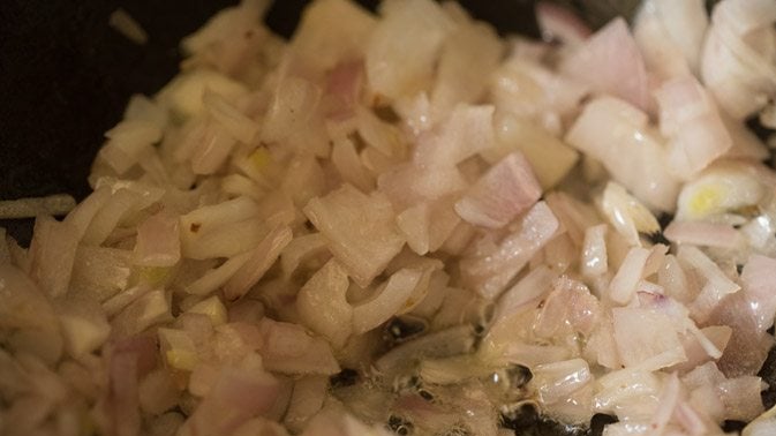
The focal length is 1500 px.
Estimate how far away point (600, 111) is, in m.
0.161
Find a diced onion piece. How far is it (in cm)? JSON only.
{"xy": [626, 149], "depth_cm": 16.0}
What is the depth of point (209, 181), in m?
0.155
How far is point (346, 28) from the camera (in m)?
0.163
